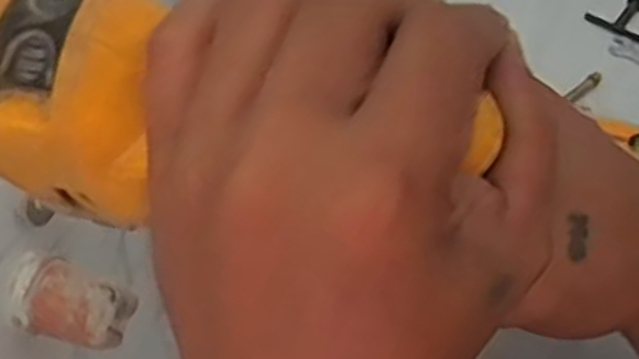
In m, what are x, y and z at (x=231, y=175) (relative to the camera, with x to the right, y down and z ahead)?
(-0.018, -0.001, 0.178)

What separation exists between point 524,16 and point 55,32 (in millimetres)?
690

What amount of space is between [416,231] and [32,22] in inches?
4.76

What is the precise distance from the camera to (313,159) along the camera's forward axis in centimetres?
17.0

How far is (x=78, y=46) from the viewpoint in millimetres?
217

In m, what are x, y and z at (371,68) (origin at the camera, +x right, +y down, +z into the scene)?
(0.011, -0.024, 0.190)

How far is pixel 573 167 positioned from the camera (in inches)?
9.92

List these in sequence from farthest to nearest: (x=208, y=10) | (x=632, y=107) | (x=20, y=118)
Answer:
(x=632, y=107), (x=20, y=118), (x=208, y=10)

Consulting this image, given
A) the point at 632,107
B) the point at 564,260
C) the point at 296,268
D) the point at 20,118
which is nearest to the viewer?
the point at 296,268

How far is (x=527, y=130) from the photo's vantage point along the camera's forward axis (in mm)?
215

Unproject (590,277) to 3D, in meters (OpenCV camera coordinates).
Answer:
(0.079, 0.029, 0.251)

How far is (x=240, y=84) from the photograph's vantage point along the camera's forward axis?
0.19 metres

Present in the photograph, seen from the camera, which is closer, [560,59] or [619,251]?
[619,251]

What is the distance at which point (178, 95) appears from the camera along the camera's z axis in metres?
0.20

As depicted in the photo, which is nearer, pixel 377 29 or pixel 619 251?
pixel 377 29

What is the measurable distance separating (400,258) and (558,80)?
705mm

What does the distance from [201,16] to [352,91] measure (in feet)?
0.14

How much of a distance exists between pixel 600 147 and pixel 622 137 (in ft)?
1.64

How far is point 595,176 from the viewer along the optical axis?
10.03 inches

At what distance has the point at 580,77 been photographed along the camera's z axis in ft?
2.71

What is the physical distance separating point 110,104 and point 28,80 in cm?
2.5

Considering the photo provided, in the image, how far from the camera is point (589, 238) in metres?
0.25

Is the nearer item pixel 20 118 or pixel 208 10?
pixel 208 10
